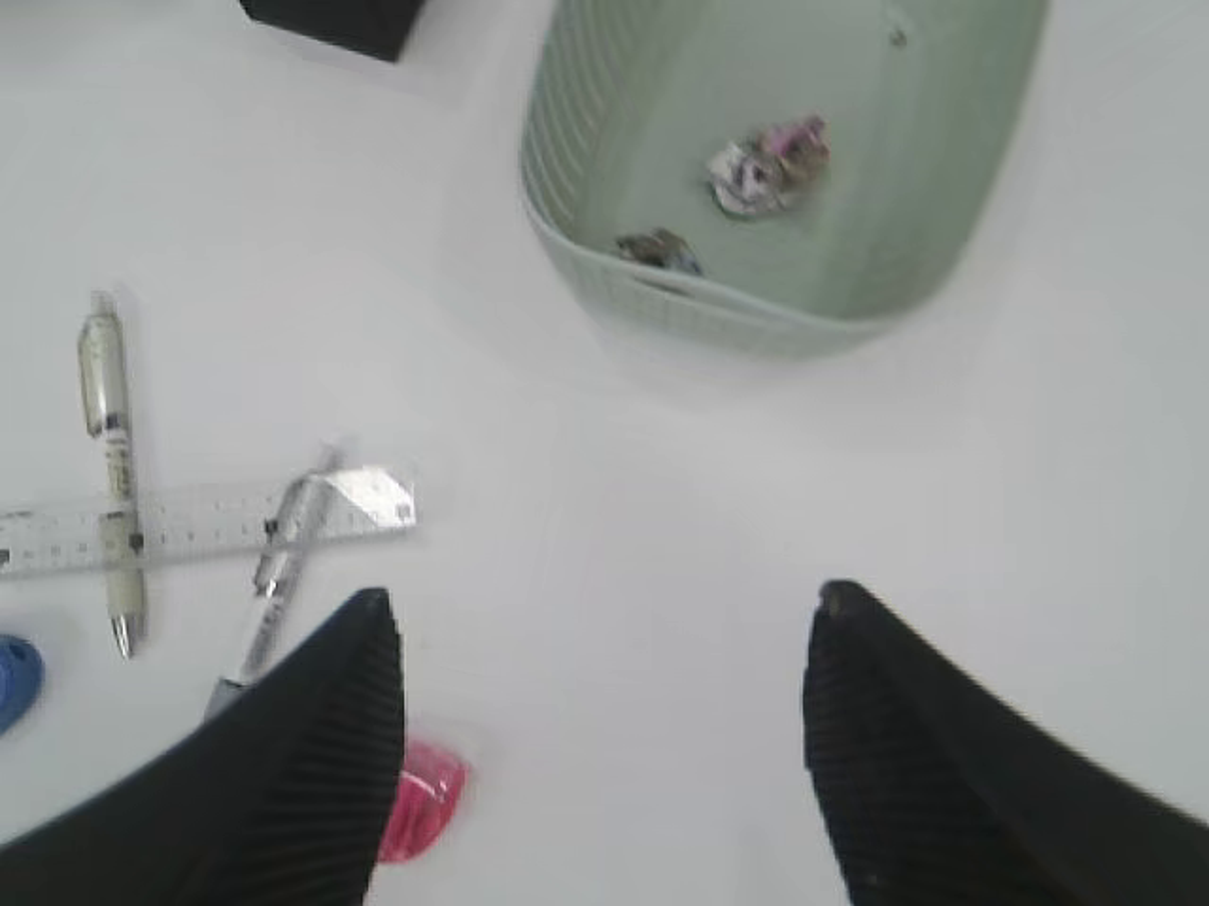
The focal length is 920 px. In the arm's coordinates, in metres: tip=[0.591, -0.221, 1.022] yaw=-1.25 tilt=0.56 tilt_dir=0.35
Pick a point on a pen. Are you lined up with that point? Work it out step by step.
Pen: at (102, 357)
Where the gripper would land: (598, 566)
Gap right in the image ≈ -0.198 m
Gap up in the image ≈ 0.086 m
Image right, in the arm's axes = (cos(yaw), sin(yaw)) = (cos(-1.25), sin(-1.25)) = (0.315, -0.949)
Image up, in the arm's axes = (-sin(yaw), cos(yaw)) = (0.949, 0.315)
Move = gap right × image right + gap up × image up = -0.198 × (0.315, -0.949) + 0.086 × (0.949, 0.315) = (0.019, 0.215) m
Goal = tip + move = (0.591, -0.221) + (0.019, 0.215) = (0.610, -0.006) m
Length of the move = √(0.019² + 0.215²) = 0.216 m
Lined up (within 0.02 m)? 0.216 ≥ 0.02, so no
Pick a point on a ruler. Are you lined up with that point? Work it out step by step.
Ruler: at (208, 520)
Where the gripper would land: (598, 566)
Gap right in the image ≈ -0.148 m
Gap up in the image ≈ 0.020 m
Image right, in the arm's axes = (cos(yaw), sin(yaw)) = (cos(-1.25), sin(-1.25)) = (0.315, -0.949)
Image up, in the arm's axes = (-sin(yaw), cos(yaw)) = (0.949, 0.315)
Move = gap right × image right + gap up × image up = -0.148 × (0.315, -0.949) + 0.020 × (0.949, 0.315) = (-0.028, 0.147) m
Goal = tip + move = (0.591, -0.221) + (-0.028, 0.147) = (0.563, -0.074) m
Length of the move = √((-0.028)² + 0.147²) = 0.150 m
Lined up (within 0.02 m)? 0.150 ≥ 0.02, so no
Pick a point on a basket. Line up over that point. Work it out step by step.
Basket: at (648, 83)
Where the gripper would land: (598, 566)
Gap right in the image ≈ 0.024 m
Gap up in the image ≈ 0.206 m
Image right, in the arm's axes = (cos(yaw), sin(yaw)) = (cos(-1.25), sin(-1.25)) = (0.315, -0.949)
Image up, in the arm's axes = (-sin(yaw), cos(yaw)) = (0.949, 0.315)
Move = gap right × image right + gap up × image up = 0.024 × (0.315, -0.949) + 0.206 × (0.949, 0.315) = (0.203, 0.042) m
Goal = tip + move = (0.591, -0.221) + (0.203, 0.042) = (0.794, -0.179) m
Length of the move = √(0.203² + 0.042²) = 0.207 m
Lined up before the move (within 0.02 m)? 0.207 ≥ 0.02, so no
